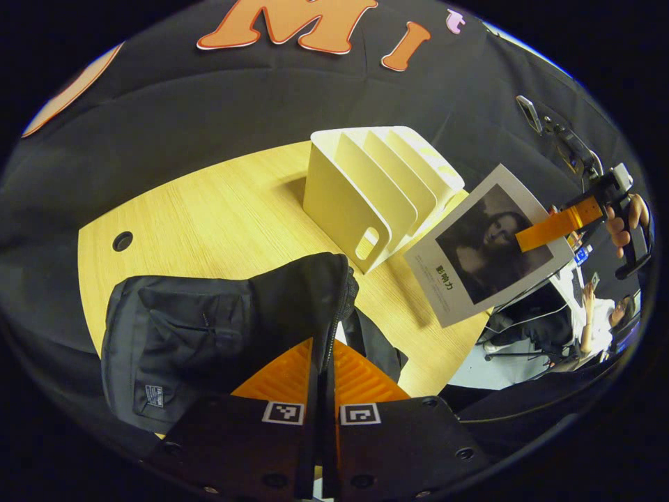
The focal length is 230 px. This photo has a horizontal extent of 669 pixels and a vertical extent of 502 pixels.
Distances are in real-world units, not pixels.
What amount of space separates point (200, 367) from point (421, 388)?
0.39 m

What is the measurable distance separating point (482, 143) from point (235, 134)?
3.651ft

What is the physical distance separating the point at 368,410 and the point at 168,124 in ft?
1.89

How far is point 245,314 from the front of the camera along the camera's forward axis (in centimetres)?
32.0

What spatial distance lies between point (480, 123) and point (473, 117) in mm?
48

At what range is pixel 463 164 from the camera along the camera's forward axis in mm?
1026

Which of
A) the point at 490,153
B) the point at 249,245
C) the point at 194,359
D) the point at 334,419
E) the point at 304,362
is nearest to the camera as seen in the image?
the point at 334,419

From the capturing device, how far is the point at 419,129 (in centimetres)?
97.1

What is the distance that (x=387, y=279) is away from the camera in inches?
18.04

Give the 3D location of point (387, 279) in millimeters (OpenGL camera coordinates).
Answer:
(113, -69, -457)

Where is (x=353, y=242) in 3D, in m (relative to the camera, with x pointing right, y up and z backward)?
(0.037, 0.019, -0.424)

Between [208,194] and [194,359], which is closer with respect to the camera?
[194,359]

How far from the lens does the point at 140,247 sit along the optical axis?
13.56 inches

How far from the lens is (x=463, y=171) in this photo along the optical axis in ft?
3.52

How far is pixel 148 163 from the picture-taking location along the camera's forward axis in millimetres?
347

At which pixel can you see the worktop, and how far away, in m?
[210, 208], 0.447 m

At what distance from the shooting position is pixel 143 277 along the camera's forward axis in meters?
0.27

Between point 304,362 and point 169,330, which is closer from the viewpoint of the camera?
point 304,362
